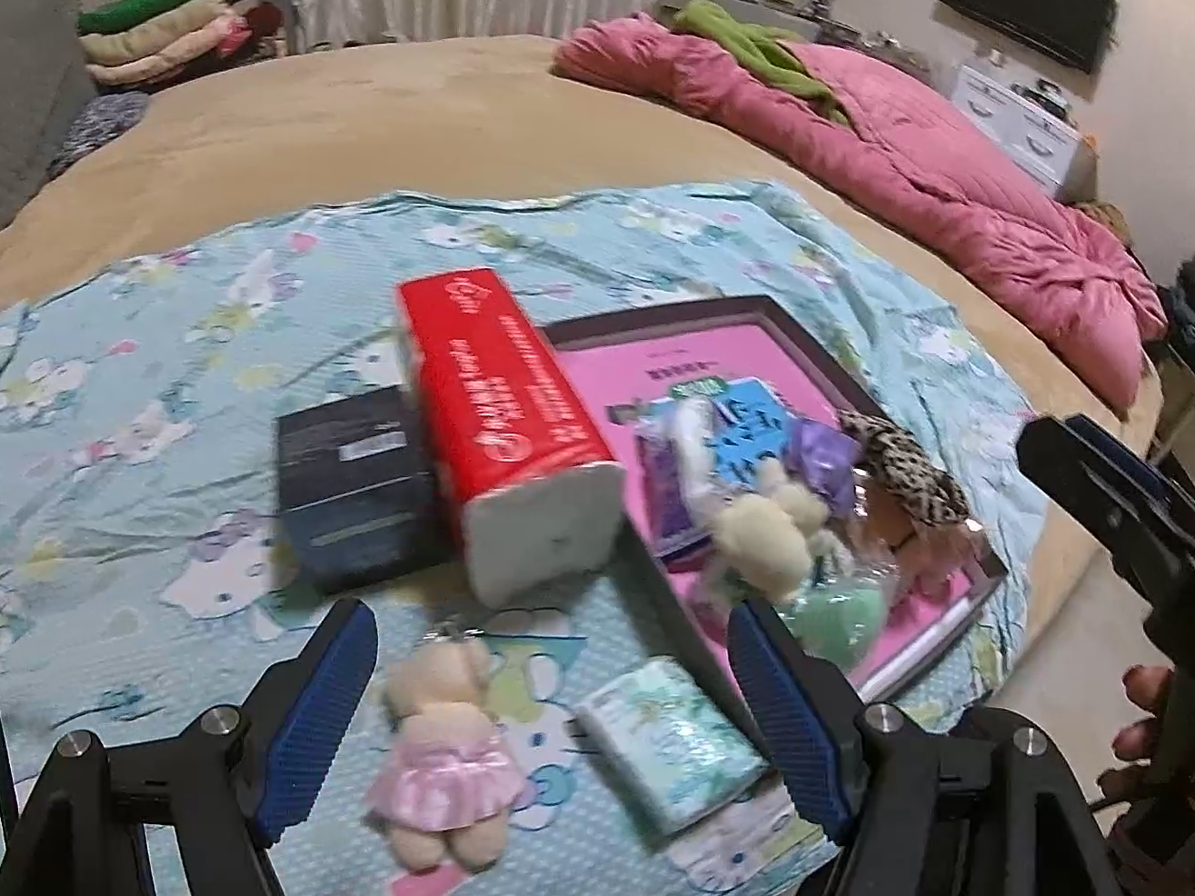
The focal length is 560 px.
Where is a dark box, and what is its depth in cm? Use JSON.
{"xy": [349, 485], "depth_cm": 24.5}
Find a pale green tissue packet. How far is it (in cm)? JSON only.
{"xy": [665, 744], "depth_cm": 21.0}
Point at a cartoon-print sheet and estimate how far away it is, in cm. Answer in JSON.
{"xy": [108, 403], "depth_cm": 33.5}
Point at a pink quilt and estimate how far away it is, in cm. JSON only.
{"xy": [924, 149], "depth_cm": 70.2}
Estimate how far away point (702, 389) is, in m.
0.392
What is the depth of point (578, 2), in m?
2.239
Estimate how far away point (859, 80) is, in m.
0.827
